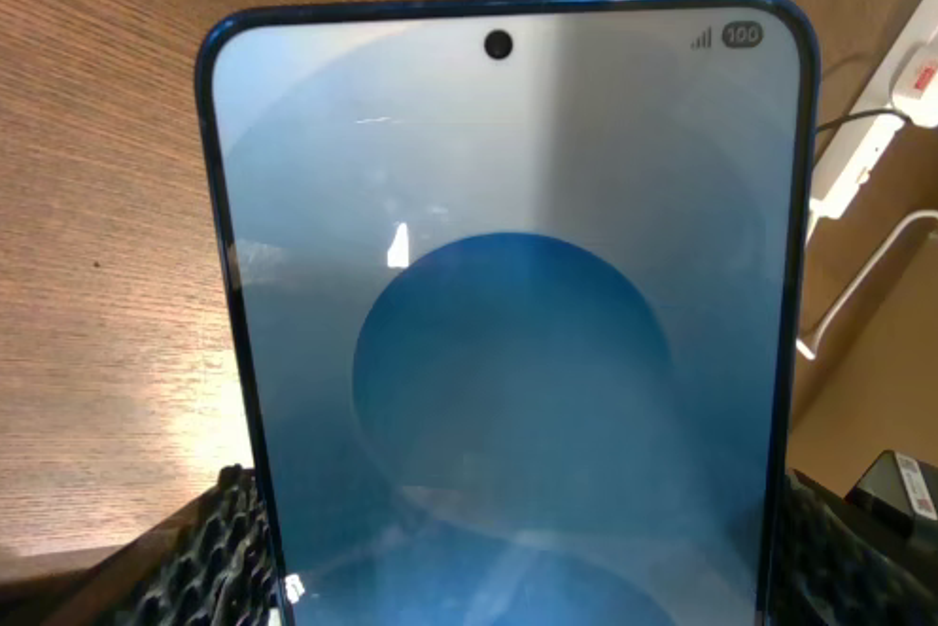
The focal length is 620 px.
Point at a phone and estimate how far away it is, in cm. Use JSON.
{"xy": [509, 165], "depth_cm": 7.8}
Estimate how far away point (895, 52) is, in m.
0.515
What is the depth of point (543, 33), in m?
0.074
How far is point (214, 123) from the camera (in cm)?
7.7
